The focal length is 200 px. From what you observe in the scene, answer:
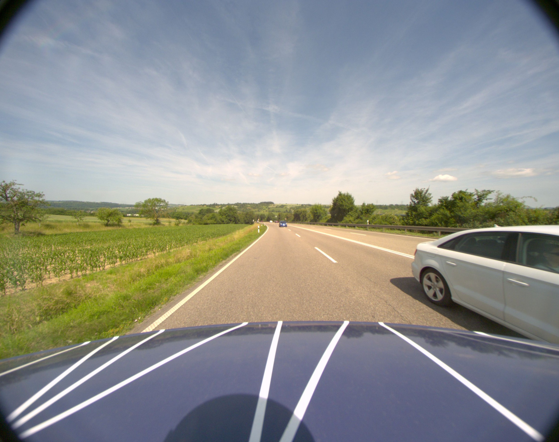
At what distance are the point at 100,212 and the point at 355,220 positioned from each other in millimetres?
65378

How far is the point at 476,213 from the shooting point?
15.1 m

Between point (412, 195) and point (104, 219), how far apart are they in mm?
70201

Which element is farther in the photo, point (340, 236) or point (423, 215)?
point (423, 215)

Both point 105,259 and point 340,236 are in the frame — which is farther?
point 340,236

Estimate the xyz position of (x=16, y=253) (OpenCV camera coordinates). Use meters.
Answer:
(-15.99, 1.85, 11.88)

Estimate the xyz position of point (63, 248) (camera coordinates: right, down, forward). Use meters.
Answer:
(-16.09, 1.85, 14.55)

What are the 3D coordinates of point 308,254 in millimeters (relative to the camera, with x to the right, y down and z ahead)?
(1335, 1531, 9450)

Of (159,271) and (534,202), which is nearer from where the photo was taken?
(159,271)

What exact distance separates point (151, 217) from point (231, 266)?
85.3 meters

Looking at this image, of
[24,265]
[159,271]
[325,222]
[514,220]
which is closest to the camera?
[159,271]

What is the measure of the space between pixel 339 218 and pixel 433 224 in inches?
1127

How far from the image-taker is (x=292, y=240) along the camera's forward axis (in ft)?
54.9

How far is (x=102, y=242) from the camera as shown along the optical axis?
1848cm

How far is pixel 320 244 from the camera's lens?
44.0 feet

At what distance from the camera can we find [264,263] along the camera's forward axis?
7.81 m

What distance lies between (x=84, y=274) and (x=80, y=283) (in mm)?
1659

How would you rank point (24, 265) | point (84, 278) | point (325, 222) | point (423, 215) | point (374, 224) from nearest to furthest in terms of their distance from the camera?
point (84, 278) < point (24, 265) < point (423, 215) < point (374, 224) < point (325, 222)

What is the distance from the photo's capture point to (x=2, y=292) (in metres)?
6.39

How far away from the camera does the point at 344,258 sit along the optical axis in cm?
853

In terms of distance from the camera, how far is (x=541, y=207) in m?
12.7

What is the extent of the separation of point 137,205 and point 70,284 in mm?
82290

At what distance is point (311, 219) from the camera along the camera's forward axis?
74733mm
